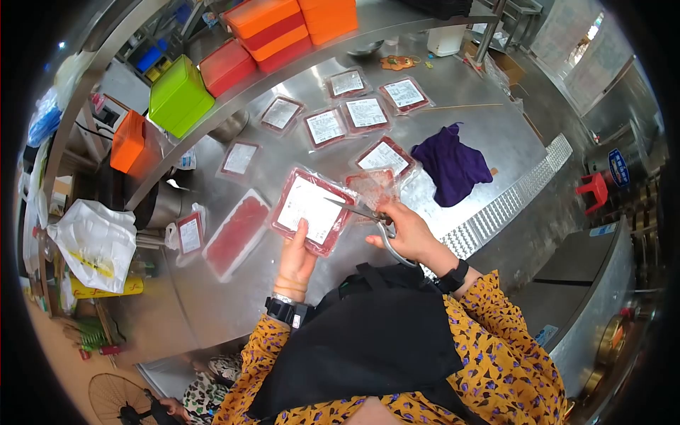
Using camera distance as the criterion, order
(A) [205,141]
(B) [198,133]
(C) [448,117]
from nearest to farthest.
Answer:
(B) [198,133] < (C) [448,117] < (A) [205,141]

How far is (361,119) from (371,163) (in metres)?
0.143

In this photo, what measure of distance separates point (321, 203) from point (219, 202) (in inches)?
17.74

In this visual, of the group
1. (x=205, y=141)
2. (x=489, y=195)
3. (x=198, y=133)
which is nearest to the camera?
(x=198, y=133)

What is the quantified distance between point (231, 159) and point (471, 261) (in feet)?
4.978

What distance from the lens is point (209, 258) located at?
586 millimetres

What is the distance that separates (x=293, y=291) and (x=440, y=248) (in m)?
0.282

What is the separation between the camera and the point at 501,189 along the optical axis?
0.546 meters

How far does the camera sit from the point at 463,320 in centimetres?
19.3

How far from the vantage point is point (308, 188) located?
1.288 feet

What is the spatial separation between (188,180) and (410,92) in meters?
0.876

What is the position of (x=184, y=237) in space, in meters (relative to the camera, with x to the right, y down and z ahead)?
(-0.572, 0.079, 0.621)

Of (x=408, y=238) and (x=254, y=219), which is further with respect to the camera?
(x=254, y=219)

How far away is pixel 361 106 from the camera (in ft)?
1.994

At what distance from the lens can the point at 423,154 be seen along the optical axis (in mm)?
570

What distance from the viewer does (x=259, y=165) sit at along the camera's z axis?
630mm

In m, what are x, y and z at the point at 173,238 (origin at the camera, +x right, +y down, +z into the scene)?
(-0.639, 0.089, 0.624)

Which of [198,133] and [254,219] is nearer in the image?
[198,133]

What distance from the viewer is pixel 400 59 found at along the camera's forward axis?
65.8cm

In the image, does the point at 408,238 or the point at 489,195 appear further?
the point at 489,195

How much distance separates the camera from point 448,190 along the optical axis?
0.539 meters

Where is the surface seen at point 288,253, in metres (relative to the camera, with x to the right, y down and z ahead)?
(-0.106, 0.073, 0.401)

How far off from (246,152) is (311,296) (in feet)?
1.636
